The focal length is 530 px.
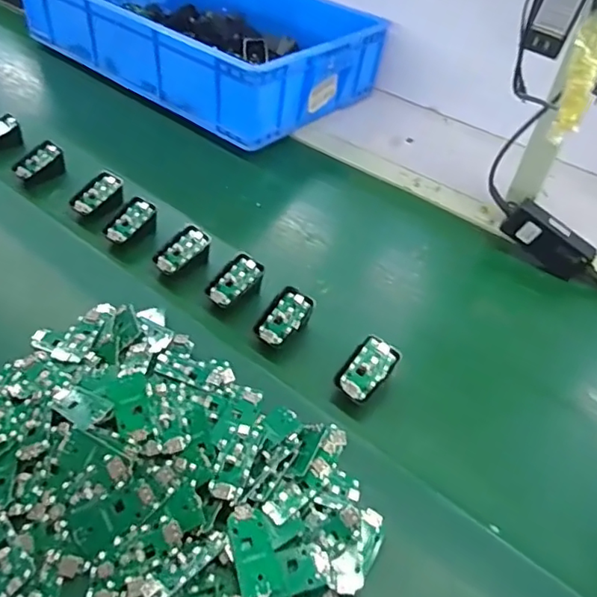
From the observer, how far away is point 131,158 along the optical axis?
0.863 meters

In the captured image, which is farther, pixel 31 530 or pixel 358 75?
pixel 358 75

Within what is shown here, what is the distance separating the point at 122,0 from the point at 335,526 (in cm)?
123.6

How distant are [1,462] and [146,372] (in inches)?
5.41

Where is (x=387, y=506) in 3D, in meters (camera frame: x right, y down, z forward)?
(0.075, 0.173, 0.467)

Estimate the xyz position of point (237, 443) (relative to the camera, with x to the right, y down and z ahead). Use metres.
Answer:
(-0.054, 0.125, 0.481)

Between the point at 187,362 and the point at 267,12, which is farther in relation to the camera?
the point at 267,12

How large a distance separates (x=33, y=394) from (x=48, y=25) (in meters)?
0.825

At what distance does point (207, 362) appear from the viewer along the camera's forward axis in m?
0.549

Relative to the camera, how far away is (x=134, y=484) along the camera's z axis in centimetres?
45.3

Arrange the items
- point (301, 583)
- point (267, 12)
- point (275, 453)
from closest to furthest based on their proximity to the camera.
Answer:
1. point (301, 583)
2. point (275, 453)
3. point (267, 12)

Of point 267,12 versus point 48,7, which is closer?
point 48,7

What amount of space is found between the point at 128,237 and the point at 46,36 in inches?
24.89

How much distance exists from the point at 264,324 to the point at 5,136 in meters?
0.542

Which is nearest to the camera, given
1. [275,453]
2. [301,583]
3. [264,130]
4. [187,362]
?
[301,583]

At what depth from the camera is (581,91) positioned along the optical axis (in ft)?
0.916

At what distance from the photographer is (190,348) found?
1.819ft

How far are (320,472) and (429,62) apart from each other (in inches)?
40.96

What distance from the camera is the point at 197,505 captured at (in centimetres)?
45.1

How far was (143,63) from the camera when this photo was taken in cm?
89.4

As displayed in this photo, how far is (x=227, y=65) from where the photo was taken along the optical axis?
2.516 feet

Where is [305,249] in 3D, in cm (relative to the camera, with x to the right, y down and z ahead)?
(1.0, -6.7, 70.5)

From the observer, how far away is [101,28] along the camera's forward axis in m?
0.929
